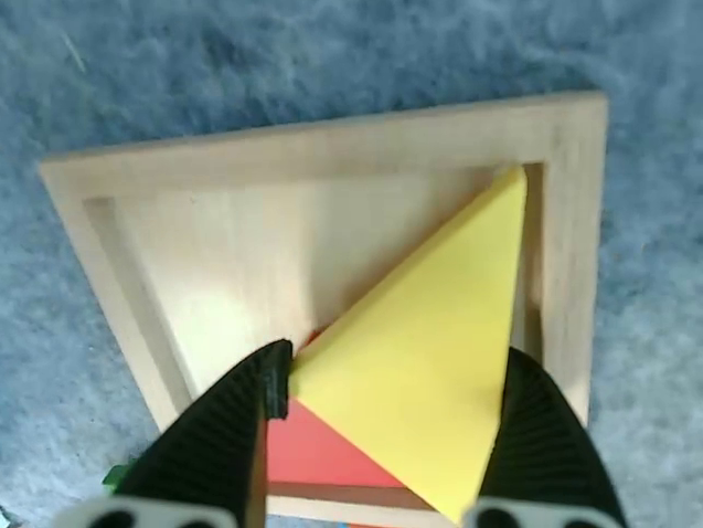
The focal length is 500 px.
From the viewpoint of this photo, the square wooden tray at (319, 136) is 86 mm away.
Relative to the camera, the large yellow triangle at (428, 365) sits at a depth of 101 mm.
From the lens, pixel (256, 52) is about 90 mm away.
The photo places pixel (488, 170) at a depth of 87 mm.
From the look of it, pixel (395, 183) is 93 mm from the camera.
